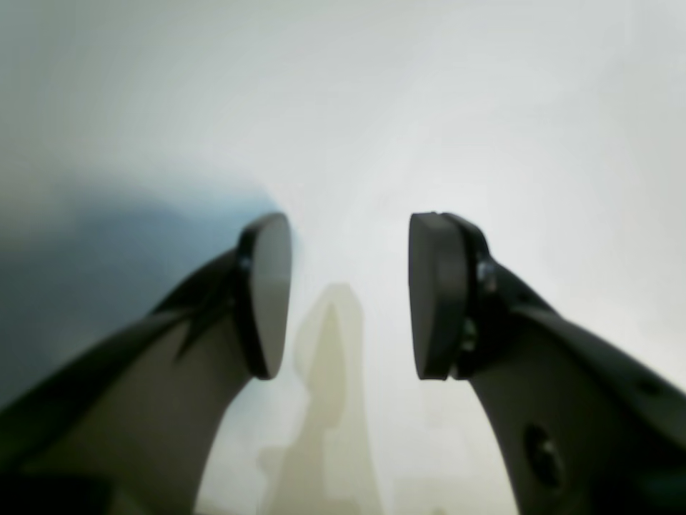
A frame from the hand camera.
Please tell me the depth of the surface at (379, 253) as seen from the camera.
1: 4.1 inches
2: 7.1 inches
=> 2: 7.1 inches
What is the depth value of the surface at (314, 141)?
1: 7.4 inches
2: 3.9 inches
3: 2.0 inches
=> 1: 7.4 inches
Out of the surface at (572, 154) and the surface at (126, 341), which is closer in?
1: the surface at (572, 154)
2: the surface at (126, 341)
=> 2: the surface at (126, 341)
What distance is the surface at (207, 57) from the camera at?
1: 13.6 inches
2: 42.4 inches
3: 7.7 inches
4: 24.1 inches
=> 3: 7.7 inches
the depth at the surface at (374, 322)?
1: 3.6 inches
2: 6.9 inches
=> 2: 6.9 inches
Now find how far the surface at (379, 253) is from the surface at (314, 141).
1: 1.2 inches
2: 5.2 inches
3: 2.5 inches
=> 3: 2.5 inches
